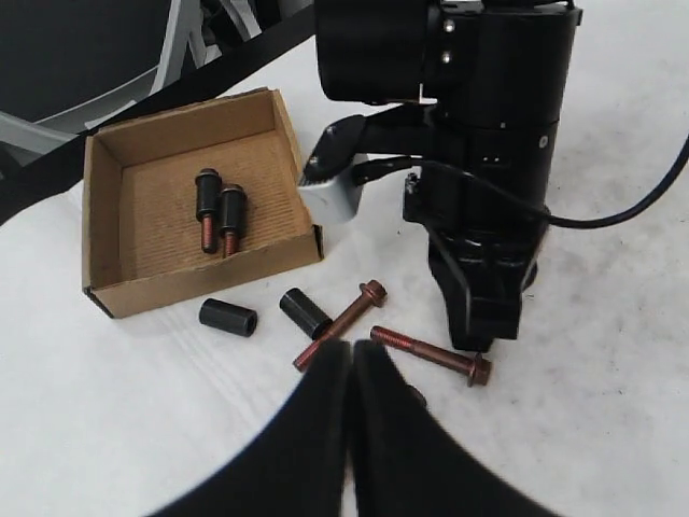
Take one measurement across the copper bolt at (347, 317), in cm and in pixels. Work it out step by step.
True span ~ 7.3 cm
Edges: (297, 368), (380, 285)
Span in the image = sqrt((380 - 297)**2 + (368 - 285)**2) = 117 px
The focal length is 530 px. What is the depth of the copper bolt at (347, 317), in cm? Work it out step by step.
Distance = focal length * true span / span in the image = 530 * 7.3 / 117 = 33.1 cm
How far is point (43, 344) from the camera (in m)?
0.36
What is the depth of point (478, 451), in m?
0.29
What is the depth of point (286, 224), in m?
0.39
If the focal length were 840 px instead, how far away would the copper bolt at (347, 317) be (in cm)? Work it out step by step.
Distance = focal length * true span / span in the image = 840 * 7.3 / 117 = 52.4 cm
